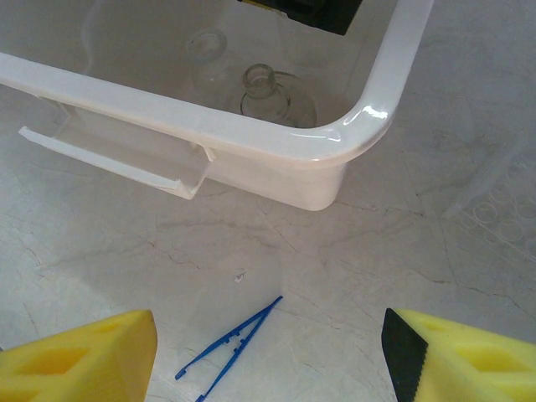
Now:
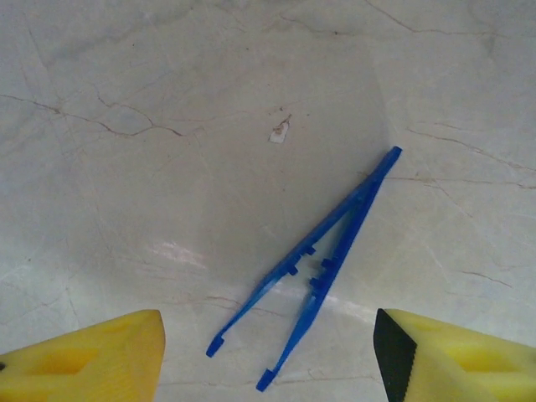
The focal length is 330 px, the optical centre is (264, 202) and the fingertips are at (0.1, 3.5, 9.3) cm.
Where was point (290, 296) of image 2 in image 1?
[223, 356]
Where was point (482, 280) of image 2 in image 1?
[312, 370]
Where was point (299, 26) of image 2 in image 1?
[256, 239]
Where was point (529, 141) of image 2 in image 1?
[336, 307]
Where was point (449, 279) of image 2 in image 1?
[297, 365]
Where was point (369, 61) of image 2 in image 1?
[279, 259]
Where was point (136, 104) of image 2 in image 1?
[185, 251]
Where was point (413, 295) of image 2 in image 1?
[280, 370]
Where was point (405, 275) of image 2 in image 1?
[278, 359]
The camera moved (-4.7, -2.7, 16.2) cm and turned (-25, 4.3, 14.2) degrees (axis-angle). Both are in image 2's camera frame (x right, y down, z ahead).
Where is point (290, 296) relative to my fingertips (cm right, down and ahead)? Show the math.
Match in image 1: (223, 356)
Lens distortion: small
With the camera's turn undone = (223, 356) rotated by (25, -4.3, -14.2) degrees = (222, 212)
Shift in y = 212 − 296 = -84 px
Pixels from centre = 212 − 202 = 10 px
Depth = (focal length × move down − pixels from centre × move ahead) ÷ shift = (330 × (-2.7) − 10 × 16.2) ÷ (-84) = (-891 − 162) ÷ (-84) = -1053 ÷ (-84) = 12.5 cm
Right of the camera = (x − centre x) × depth ÷ focal length = (290 − 264) × 12.5 ÷ 330 = 1.0 cm
Down from the camera = (y − centre y) × depth ÷ focal length = (296 − 202) × 12.5 ÷ 330 = 3.6 cm
Offset = (right, down, depth) − fingertips = (1.0, 3.6, 12.5) − (0.1, 3.5, 9.3) = (0.9, 0.1, 3.2) cm
Is that point where the fingertips would close? no
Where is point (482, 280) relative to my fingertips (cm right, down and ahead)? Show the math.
Match in image 1: (312, 370)
Lens distortion: small
With the camera's turn undone = (312, 370) rotated by (25, -4.3, -14.2) degrees = (302, 202)
Shift in x = 302 − 482 = -180 px
Pixels from centre = 302 − 264 = 38 px
Depth = (focal length × move right − pixels from centre × move ahead) ÷ shift = (330 × (-4.7) − 38 × 16.2) ÷ (-180) = (-1551 − 615.6) ÷ (-180) = -2166.6 ÷ (-180) = 12.0 cm
Right of the camera = (x − centre x) × depth ÷ focal length = (482 − 264) × 12.0 ÷ 330 = 7.9 cm
Down from the camera = (y − centre y) × depth ÷ focal length = (280 − 202) × 12.0 ÷ 330 = 2.8 cm
Offset = (right, down, depth) − fingertips = (7.9, 2.8, 12.0) − (0.1, 3.5, 9.3) = (7.8, -0.7, 2.7) cm
Is that point where the fingertips would close? no
